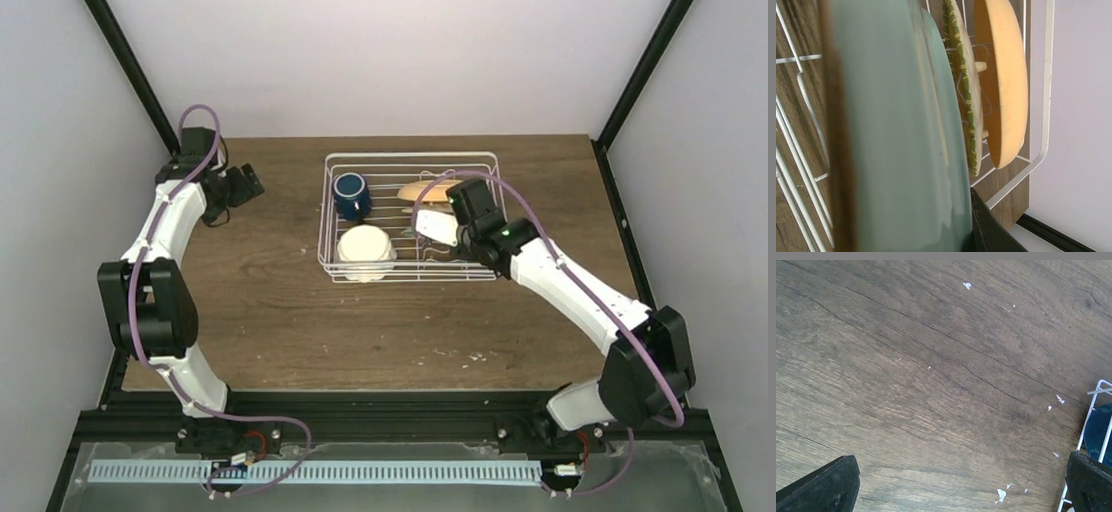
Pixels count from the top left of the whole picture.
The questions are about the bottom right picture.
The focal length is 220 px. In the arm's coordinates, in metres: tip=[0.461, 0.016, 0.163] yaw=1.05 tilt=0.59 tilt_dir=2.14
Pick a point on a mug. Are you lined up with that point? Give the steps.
Mug: at (1104, 430)
Going straight down, the gripper lands at: (921, 430)
Gap right in the picture ≈ 0.206 m
Gap up in the picture ≈ -0.006 m
Picture right, in the arm's axes = (cos(yaw), sin(yaw)) = (cos(1.05), sin(1.05)) = (0.498, 0.867)
Picture up, in the arm's axes = (-sin(yaw), cos(yaw)) = (-0.867, 0.498)
Move = gap right × picture right + gap up × picture up = 0.206 × (0.498, 0.867) + (-0.006) × (-0.867, 0.498) = (0.108, 0.176) m
Goal = tip + move = (0.461, 0.016) + (0.108, 0.176) = (0.569, 0.192) m
Distance to move = √(0.108² + 0.176²) = 0.206 m
Lined up (within 0.02 m)? 0.206 ≥ 0.02, so no
